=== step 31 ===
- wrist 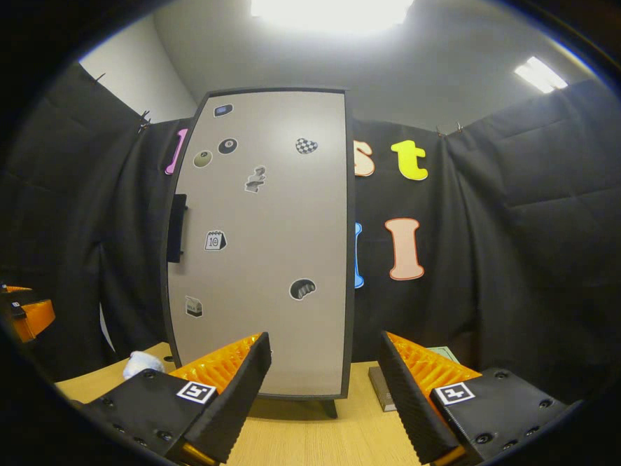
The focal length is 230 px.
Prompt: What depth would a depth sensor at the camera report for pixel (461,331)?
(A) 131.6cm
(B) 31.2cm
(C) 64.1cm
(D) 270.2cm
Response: C

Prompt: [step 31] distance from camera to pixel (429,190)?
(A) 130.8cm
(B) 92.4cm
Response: B

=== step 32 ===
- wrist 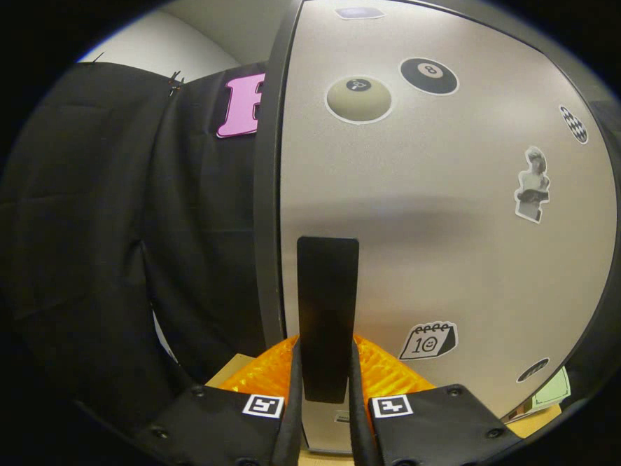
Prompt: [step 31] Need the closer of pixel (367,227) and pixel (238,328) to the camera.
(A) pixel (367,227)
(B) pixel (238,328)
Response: B

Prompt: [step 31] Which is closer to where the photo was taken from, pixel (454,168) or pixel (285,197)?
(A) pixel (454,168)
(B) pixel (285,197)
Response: B

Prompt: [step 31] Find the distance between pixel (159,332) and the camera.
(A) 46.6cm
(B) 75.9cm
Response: B

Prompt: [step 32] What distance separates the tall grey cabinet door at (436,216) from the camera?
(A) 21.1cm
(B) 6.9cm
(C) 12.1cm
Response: C

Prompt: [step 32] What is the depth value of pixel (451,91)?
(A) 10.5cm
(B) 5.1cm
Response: A

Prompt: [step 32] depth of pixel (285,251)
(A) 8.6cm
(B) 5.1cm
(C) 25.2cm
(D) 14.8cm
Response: D

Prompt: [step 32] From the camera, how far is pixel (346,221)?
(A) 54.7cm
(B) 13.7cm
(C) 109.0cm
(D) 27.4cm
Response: B

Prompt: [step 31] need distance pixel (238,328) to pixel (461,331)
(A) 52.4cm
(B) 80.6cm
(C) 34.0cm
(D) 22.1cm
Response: B

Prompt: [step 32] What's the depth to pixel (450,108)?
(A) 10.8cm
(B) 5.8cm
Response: A

